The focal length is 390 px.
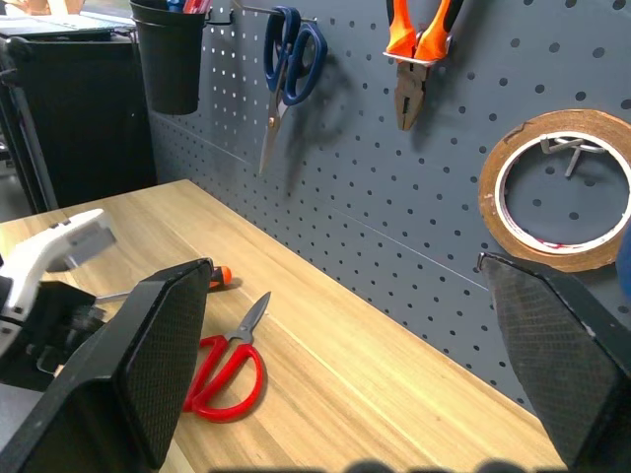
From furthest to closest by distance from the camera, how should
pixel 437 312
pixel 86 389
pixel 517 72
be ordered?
pixel 437 312 → pixel 517 72 → pixel 86 389

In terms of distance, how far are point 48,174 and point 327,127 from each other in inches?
26.99

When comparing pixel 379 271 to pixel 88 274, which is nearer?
pixel 379 271

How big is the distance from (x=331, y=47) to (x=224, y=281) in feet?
0.875

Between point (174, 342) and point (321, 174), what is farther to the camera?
point (321, 174)

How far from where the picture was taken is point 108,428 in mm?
63

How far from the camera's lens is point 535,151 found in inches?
10.27

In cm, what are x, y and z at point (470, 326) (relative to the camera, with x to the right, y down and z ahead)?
(14.4, 8.1, 35.0)

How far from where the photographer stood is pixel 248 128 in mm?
508

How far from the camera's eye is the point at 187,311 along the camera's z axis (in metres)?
0.088

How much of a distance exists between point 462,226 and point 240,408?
0.773 feet

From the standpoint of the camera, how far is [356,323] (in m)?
0.414

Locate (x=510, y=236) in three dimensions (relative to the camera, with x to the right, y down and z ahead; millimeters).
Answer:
(145, -1, 281)

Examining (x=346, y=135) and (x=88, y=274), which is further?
(x=88, y=274)

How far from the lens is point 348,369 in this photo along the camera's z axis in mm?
362

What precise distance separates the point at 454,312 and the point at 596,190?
16.0 centimetres

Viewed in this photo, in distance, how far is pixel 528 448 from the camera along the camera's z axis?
0.306 meters

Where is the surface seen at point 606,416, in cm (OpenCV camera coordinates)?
(4.7, 2.9, 6.2)

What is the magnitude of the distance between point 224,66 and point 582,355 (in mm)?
526

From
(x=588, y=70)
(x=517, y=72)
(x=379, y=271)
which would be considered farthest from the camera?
(x=379, y=271)

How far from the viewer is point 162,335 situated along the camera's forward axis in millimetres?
74

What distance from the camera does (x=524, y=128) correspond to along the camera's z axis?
25.4 cm
